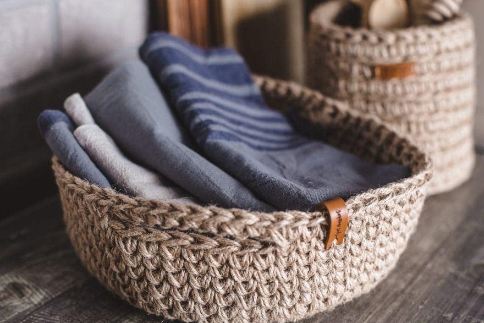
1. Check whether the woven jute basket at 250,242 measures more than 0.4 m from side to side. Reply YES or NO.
NO
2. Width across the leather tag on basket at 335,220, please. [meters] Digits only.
0.013
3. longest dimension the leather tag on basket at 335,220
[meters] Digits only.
0.033
